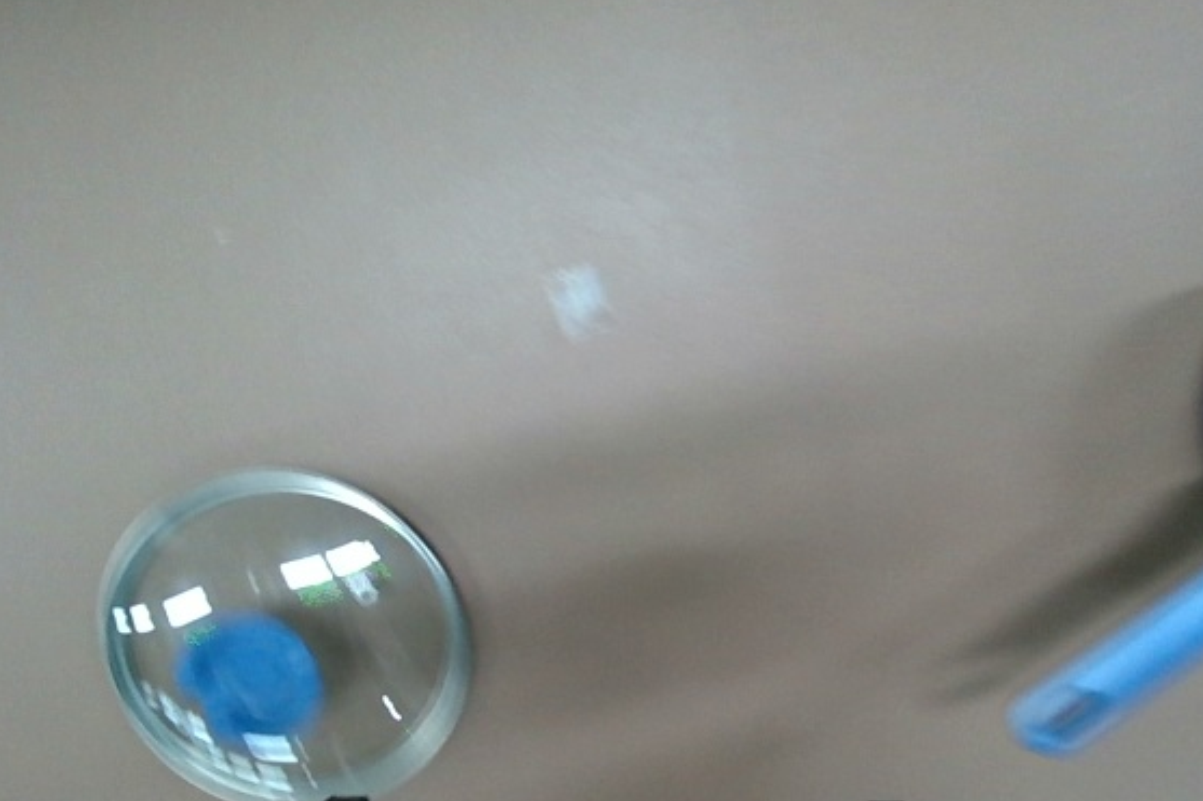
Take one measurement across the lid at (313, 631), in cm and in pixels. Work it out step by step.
True size ~ 17.3 cm
Edges: (113, 679), (458, 598)
Apparent size = sqrt((458 - 113)**2 + (679 - 598)**2) = 354 px
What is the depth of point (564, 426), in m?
0.409
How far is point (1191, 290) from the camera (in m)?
0.421
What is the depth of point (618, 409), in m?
0.410
